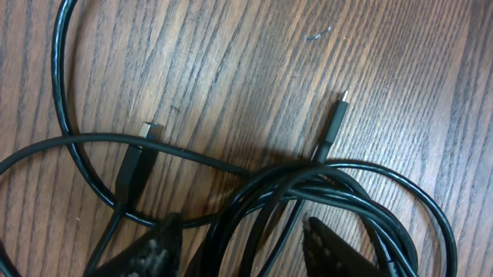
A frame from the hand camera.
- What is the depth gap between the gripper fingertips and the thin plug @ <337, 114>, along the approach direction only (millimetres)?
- around 58 millimetres
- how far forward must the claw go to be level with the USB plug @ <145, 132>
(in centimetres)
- around 4.8 centimetres
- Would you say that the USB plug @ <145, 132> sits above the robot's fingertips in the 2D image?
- yes
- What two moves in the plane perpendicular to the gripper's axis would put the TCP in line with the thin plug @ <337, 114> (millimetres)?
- right: 50 millimetres, then up: 24 millimetres
